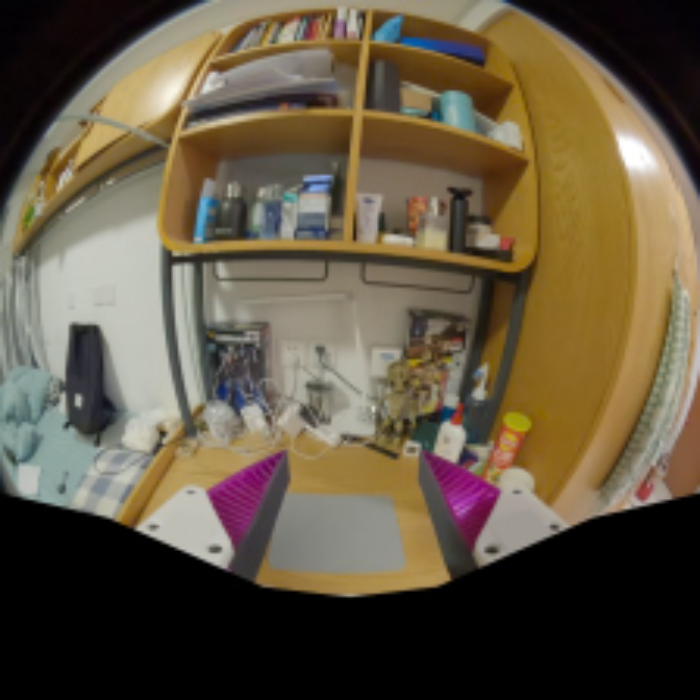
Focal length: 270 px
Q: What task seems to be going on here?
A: No clear task yet; the gripper is over a desk
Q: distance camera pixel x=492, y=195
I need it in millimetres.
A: approx. 583 mm
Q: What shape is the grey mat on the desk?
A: The grey mat is roughly rectangular.
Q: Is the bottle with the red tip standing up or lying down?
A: Standing upright
